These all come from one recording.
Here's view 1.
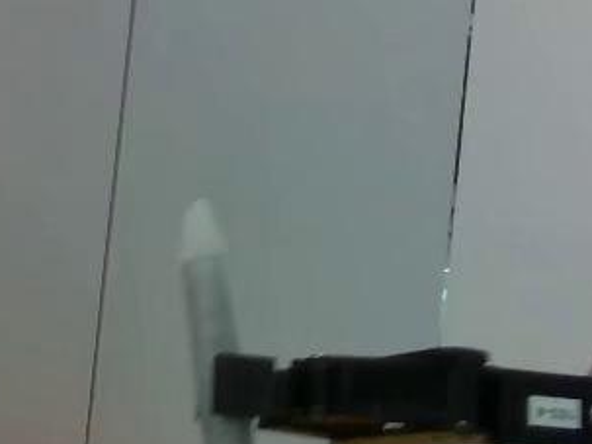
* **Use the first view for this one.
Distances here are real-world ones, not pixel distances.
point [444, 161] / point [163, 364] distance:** 37 centimeters
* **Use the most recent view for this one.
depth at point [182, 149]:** 67 centimeters
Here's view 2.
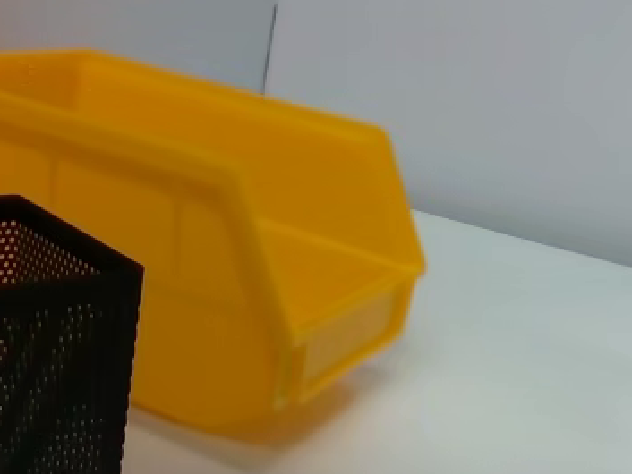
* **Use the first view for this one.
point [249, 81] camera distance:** 73 centimeters
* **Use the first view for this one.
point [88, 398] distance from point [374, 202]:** 32 centimeters
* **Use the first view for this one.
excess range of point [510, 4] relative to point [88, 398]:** 37 centimeters
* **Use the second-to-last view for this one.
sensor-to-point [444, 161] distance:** 95 centimeters
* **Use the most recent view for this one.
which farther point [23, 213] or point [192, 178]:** point [192, 178]
